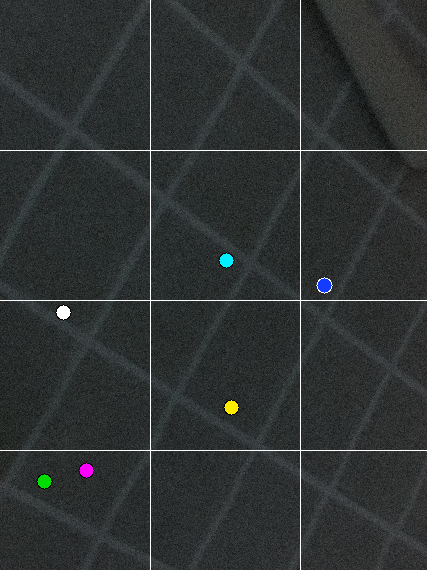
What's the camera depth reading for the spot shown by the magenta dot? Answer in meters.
0.314m.
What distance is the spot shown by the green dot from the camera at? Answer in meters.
0.306m.
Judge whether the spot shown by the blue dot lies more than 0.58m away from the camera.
Nope.
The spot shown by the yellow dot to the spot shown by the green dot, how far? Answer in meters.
0.065m.
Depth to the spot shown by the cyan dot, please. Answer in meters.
0.329m.
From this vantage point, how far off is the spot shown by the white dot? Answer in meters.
0.299m.
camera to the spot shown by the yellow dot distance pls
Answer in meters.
0.341m.
